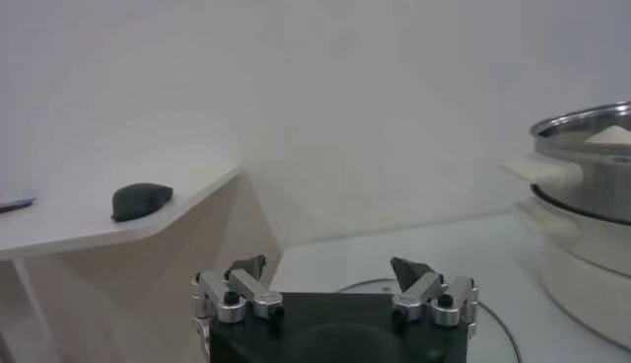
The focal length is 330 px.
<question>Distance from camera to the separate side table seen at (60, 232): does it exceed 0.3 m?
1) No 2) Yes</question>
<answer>2</answer>
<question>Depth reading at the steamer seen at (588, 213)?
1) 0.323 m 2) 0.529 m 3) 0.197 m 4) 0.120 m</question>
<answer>1</answer>
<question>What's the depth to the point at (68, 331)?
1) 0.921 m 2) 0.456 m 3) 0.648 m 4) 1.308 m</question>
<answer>1</answer>
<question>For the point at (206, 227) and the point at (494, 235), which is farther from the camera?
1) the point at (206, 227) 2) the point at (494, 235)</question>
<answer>1</answer>
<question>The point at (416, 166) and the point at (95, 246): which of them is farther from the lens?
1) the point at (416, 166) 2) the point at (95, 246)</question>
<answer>1</answer>
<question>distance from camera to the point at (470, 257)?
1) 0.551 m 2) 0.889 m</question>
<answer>1</answer>
